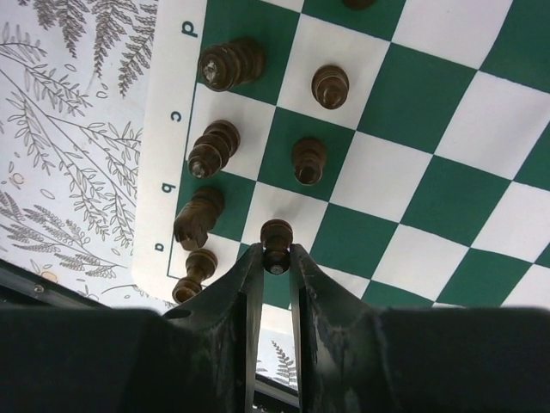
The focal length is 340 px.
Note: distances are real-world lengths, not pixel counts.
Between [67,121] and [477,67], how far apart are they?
186mm

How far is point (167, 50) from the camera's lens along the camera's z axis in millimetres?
143

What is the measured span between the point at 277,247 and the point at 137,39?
10.9cm

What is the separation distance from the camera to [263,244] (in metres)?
0.158

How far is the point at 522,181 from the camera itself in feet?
0.498

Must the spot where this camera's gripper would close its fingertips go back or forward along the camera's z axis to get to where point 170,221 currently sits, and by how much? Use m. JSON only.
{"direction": "forward", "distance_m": 0.032}

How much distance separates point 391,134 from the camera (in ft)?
0.489

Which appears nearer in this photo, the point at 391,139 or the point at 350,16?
the point at 350,16

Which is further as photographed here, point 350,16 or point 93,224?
point 93,224

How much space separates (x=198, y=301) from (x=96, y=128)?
12.1 centimetres

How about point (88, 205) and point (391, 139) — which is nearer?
point (391, 139)

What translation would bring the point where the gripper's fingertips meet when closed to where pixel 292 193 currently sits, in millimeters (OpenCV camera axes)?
(9, -28, 18)

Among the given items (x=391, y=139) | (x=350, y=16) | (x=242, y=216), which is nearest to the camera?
(x=350, y=16)

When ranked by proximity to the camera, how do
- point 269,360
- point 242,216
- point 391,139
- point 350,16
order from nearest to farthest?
point 350,16
point 391,139
point 242,216
point 269,360

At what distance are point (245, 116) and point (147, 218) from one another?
0.078 m

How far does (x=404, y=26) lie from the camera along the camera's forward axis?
5.10 inches

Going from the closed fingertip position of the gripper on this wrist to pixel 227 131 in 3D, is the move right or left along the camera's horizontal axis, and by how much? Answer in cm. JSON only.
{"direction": "left", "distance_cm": 2.1}

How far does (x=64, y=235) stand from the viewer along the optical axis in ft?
0.636

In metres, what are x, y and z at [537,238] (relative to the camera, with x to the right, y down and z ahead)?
(0.128, 0.014, 0.165)

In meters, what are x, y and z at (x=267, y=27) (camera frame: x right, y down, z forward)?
(-0.004, -0.073, 0.135)

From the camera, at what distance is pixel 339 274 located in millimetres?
185

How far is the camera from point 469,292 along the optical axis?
18.2cm

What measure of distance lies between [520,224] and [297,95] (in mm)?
124

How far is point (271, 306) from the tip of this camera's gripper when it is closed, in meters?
0.065

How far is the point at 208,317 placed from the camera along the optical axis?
0.072 metres

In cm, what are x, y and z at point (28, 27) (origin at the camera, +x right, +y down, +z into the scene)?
(-10.9, -7.9, 14.5)
